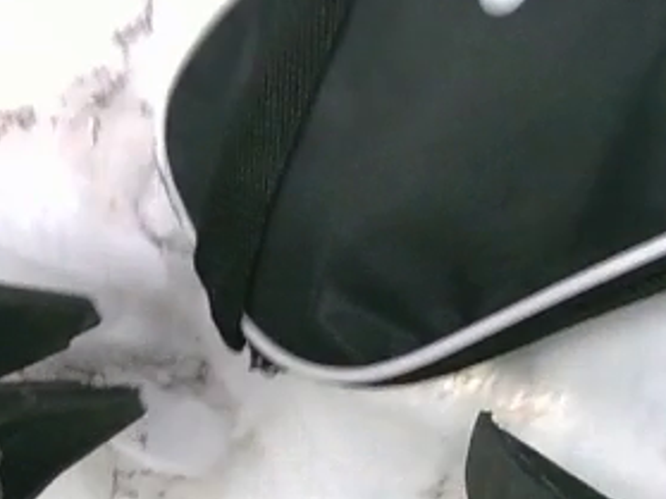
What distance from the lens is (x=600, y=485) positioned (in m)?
0.222

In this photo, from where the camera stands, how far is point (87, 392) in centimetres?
22.3

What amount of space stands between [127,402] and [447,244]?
91 millimetres

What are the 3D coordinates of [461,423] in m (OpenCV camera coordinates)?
(0.032, 0.044, 0.235)

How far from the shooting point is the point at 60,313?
0.799ft

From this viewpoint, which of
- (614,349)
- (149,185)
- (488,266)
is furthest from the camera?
(149,185)

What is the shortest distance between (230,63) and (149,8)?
0.179ft

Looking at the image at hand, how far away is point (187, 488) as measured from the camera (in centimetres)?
27.2

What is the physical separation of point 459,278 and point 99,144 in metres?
0.128

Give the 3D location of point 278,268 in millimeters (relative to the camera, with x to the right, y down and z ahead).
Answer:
(-13, 5, 212)

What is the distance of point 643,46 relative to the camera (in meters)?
0.176

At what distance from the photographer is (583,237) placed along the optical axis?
0.614 feet

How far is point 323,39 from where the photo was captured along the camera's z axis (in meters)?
0.205

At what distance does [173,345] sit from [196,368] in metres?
0.010

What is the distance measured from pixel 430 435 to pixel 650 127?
98 mm

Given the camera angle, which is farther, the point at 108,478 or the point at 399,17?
the point at 108,478

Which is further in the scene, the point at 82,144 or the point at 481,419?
the point at 82,144

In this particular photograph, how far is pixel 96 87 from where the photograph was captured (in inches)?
10.73

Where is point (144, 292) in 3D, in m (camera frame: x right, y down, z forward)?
(-0.055, 0.013, 0.272)

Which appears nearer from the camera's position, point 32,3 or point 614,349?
point 614,349

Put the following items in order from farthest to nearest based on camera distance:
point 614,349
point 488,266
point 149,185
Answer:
point 149,185 > point 614,349 > point 488,266

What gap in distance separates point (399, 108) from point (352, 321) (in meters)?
0.046

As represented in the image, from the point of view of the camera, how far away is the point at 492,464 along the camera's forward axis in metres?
0.134
